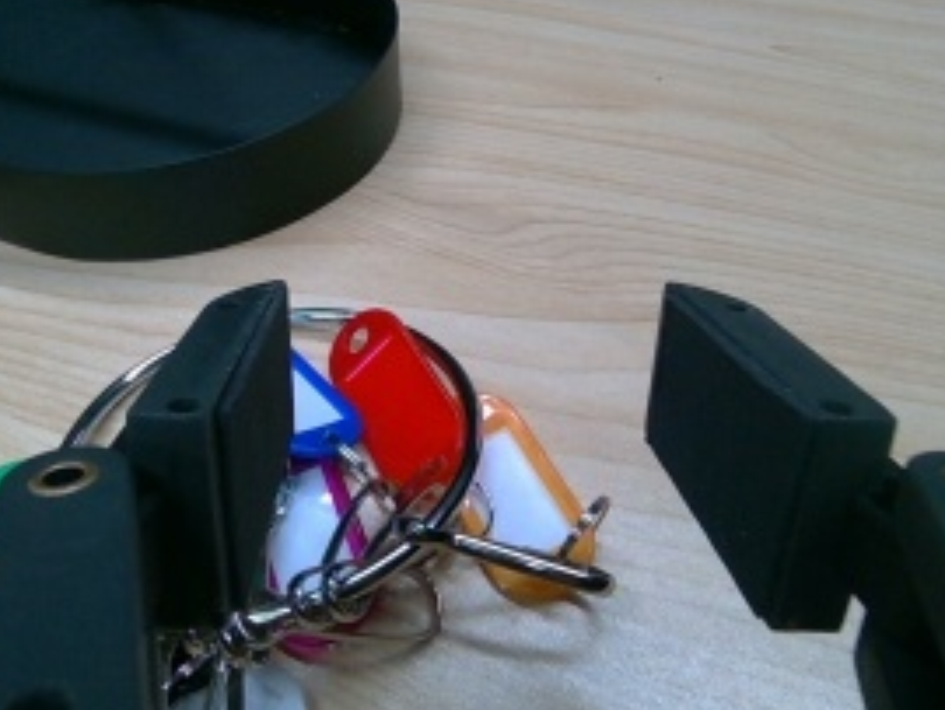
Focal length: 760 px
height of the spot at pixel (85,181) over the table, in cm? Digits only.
2.8
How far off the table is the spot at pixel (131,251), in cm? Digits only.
0.0
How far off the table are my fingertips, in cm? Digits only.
5.2
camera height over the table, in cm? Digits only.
13.7
